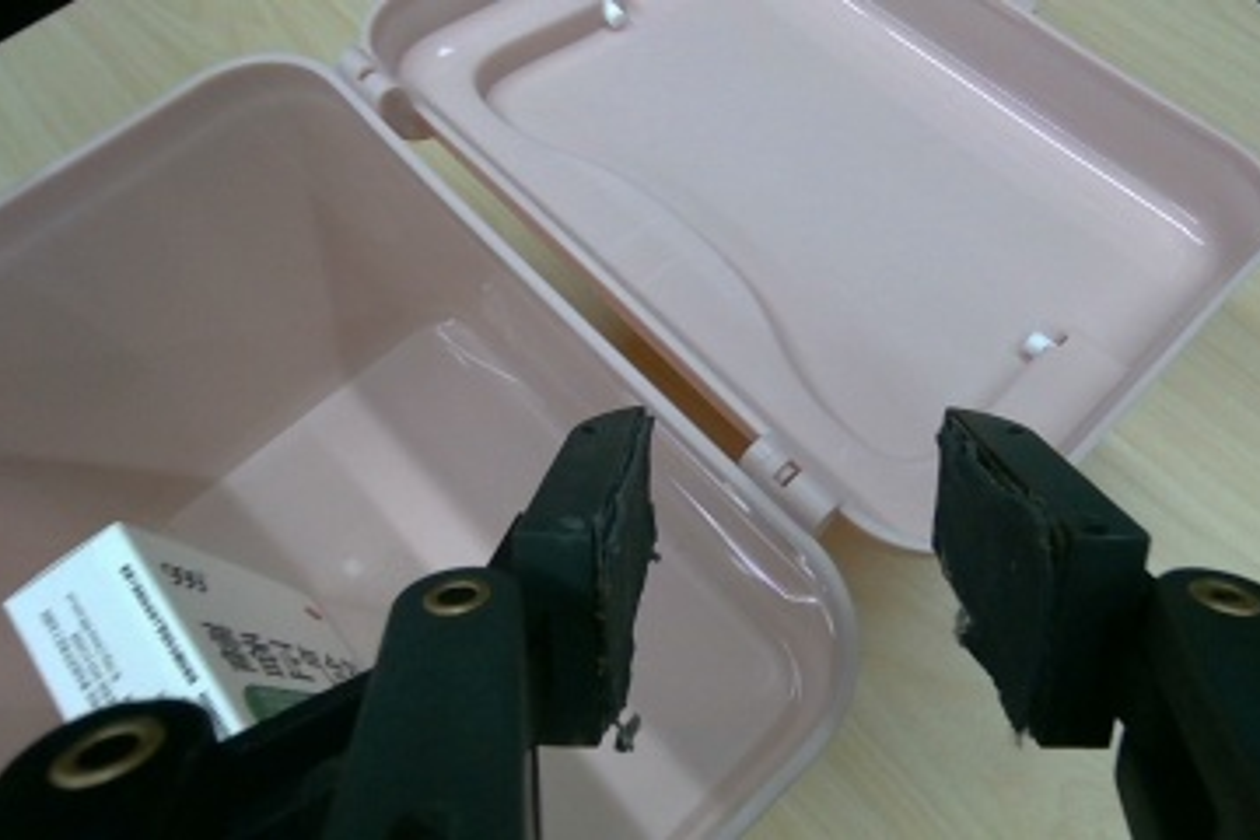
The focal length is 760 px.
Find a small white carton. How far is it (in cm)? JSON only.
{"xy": [155, 638], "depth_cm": 17.0}
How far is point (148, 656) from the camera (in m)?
0.169
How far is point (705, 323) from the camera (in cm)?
18.0
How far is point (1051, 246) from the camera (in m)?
0.208
